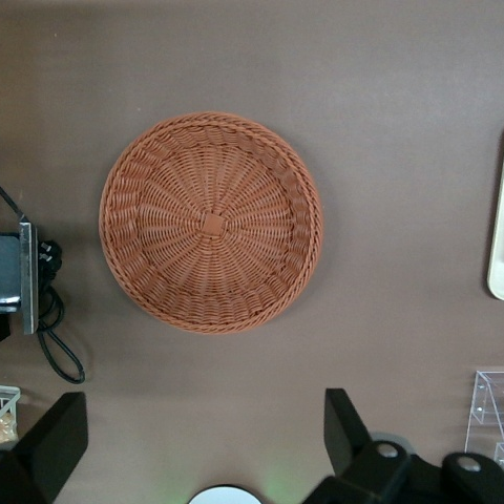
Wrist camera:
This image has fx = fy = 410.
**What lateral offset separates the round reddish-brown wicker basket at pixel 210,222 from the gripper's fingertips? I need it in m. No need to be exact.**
left 0.06 meters

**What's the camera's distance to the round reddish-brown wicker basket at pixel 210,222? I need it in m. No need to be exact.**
0.57 meters

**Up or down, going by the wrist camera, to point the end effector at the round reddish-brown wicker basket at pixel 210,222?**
up

